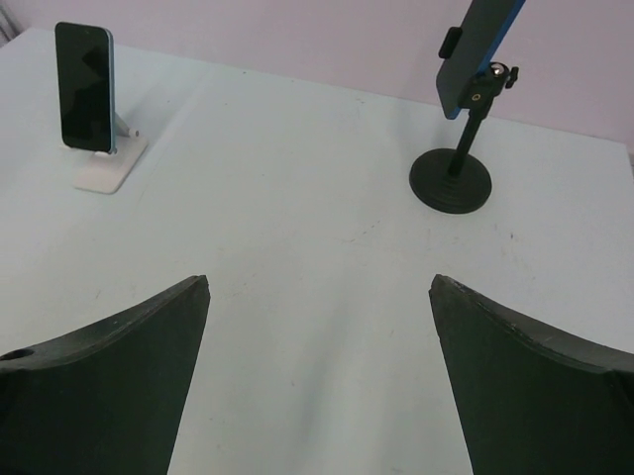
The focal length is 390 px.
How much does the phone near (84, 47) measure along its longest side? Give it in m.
0.142 m.
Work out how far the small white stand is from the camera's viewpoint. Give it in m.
0.531 m.
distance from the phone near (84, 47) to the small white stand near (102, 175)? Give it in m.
0.162 m.
